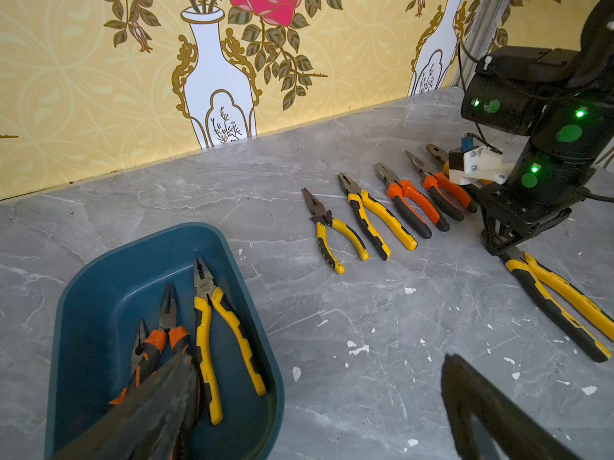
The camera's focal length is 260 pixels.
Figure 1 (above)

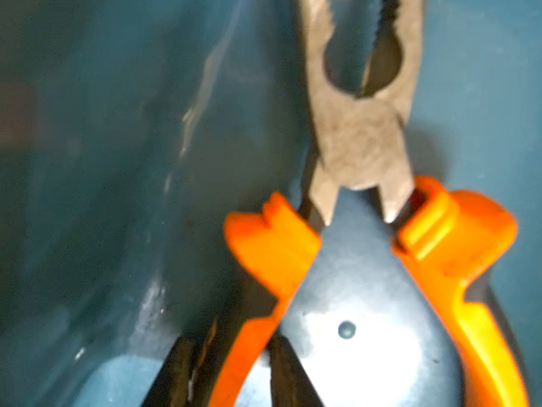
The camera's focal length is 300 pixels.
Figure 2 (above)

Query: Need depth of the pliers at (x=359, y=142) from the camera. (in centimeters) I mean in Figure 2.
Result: 7.4
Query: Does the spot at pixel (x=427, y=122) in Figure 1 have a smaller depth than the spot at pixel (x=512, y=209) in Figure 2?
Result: no
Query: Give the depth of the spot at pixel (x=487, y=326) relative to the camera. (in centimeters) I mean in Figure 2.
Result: 8.1
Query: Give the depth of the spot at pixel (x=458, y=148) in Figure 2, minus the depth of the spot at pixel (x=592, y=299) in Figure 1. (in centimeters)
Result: -22.9
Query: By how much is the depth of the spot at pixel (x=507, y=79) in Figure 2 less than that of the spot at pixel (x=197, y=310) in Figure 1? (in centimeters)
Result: 21.4
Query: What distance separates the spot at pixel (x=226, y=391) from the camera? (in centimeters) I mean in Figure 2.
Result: 7.5
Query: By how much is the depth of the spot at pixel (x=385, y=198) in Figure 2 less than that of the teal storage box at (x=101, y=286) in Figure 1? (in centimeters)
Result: 21.7
